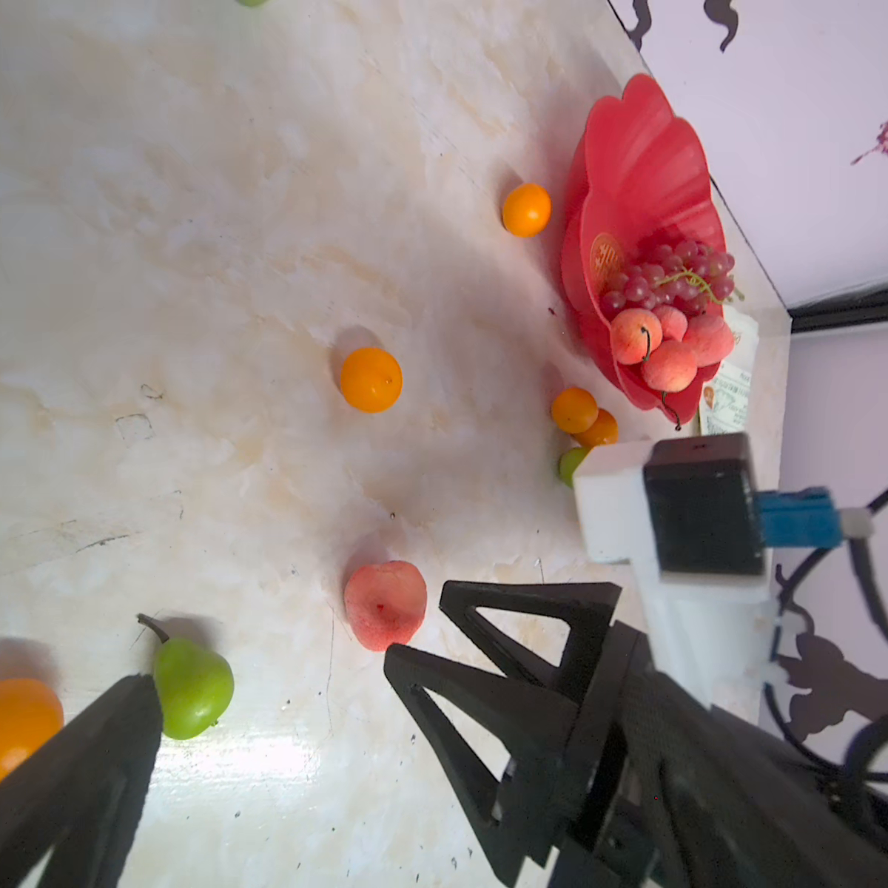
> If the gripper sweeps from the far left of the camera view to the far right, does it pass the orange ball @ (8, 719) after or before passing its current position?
Before.
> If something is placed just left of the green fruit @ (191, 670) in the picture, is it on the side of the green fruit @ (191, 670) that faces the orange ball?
Yes.
